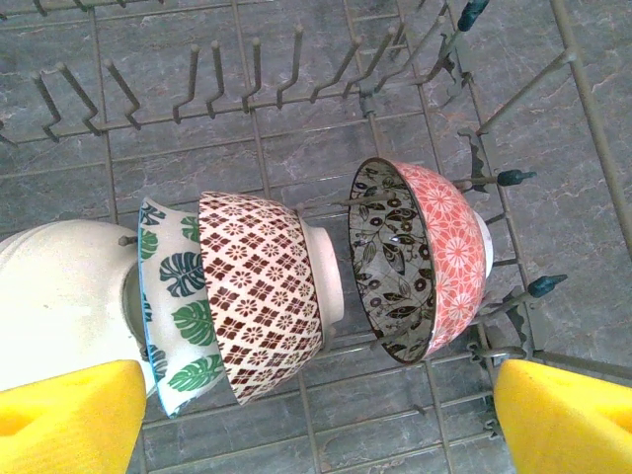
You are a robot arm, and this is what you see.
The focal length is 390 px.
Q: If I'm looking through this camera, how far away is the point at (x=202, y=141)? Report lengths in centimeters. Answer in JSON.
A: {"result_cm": 32.2}
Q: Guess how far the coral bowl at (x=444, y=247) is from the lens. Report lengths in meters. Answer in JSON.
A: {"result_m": 0.172}
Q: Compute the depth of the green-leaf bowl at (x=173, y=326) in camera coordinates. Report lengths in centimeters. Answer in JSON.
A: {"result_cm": 17.0}
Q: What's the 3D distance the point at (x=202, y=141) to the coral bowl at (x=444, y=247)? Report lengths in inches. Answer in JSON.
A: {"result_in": 9.0}
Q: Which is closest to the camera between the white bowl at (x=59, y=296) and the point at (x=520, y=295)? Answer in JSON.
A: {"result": "white bowl at (x=59, y=296)"}
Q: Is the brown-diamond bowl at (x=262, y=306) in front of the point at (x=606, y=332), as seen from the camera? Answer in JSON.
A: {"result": true}
